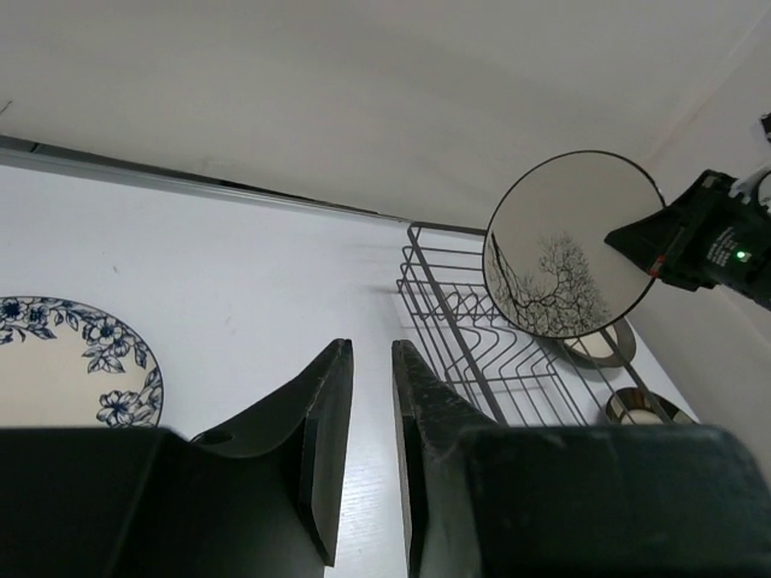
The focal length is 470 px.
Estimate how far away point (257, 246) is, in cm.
62.2
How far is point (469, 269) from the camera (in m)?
0.788
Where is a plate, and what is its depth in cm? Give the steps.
Location: (560, 283)
Endpoints: (559, 338), (583, 150)
Apparent span = sqrt((583 - 559)^2 + (338 - 150)^2) = 190 px
Real span: about 20.6 cm
Depth = focal length * real span / apparent span = 470 * 20.6 / 190 = 51.0 cm
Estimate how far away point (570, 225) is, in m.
0.512
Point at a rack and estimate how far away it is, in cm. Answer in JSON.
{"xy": [521, 378], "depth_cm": 65.9}
